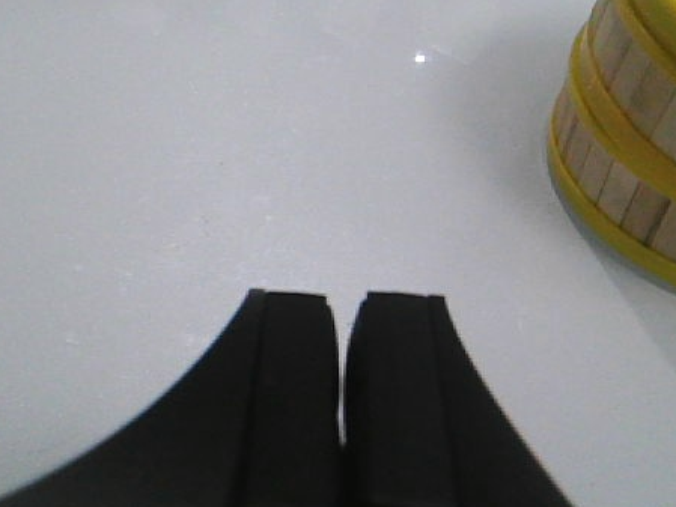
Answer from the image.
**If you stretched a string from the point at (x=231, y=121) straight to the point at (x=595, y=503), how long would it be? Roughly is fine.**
30 centimetres.

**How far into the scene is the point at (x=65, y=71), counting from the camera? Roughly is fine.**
50 centimetres.

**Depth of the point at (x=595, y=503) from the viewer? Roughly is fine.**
32 centimetres.

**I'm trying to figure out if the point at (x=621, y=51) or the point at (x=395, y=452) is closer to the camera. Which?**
The point at (x=395, y=452).

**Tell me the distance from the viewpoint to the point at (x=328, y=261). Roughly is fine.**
40 centimetres.

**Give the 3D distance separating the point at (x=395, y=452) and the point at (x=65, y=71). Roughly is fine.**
48 centimetres.

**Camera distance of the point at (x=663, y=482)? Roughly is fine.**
32 centimetres.

